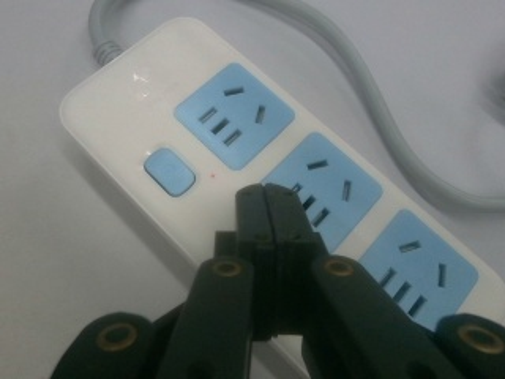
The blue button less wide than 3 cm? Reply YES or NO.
YES
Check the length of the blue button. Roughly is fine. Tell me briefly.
It measures roughly 2 cm.
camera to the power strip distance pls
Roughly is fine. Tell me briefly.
Approximately 12 cm.
